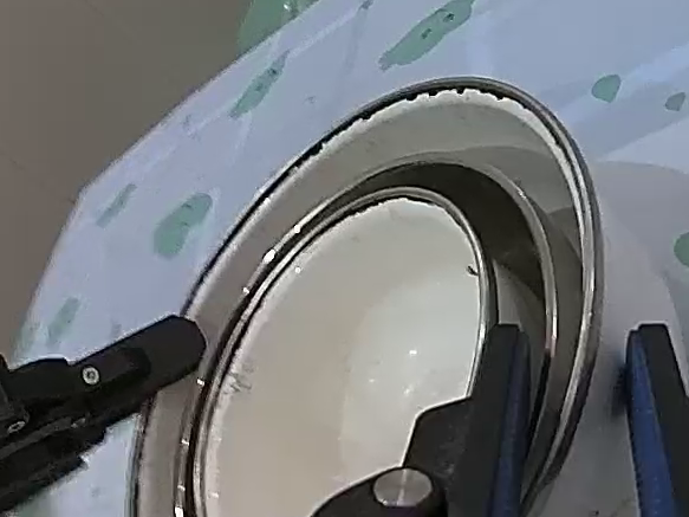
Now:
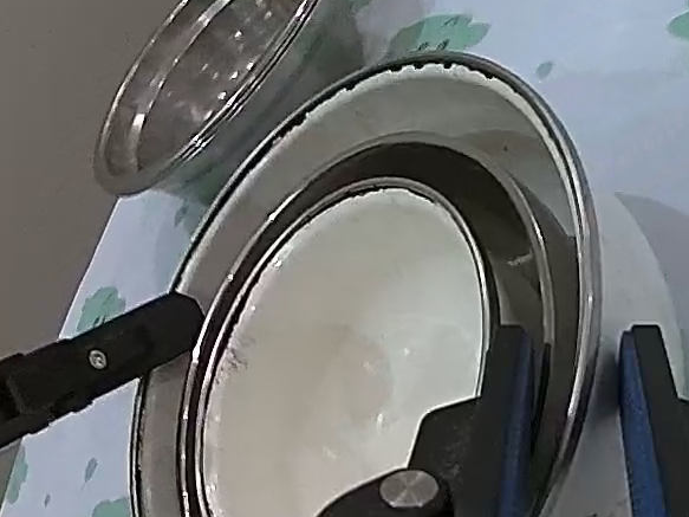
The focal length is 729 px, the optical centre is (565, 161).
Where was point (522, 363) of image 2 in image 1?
on the gripper
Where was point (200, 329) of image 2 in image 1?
moved
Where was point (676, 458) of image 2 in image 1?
on the gripper
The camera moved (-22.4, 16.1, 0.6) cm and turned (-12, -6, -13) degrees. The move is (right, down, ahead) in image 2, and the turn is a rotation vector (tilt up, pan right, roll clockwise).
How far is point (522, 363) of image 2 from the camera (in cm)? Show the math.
In image 1: it moves with the camera, so can't triangulate
Depth by eye ≈ 11.0 cm
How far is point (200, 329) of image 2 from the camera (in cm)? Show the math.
In image 1: it moved, so can't triangulate
Depth by eye ≈ 19.6 cm
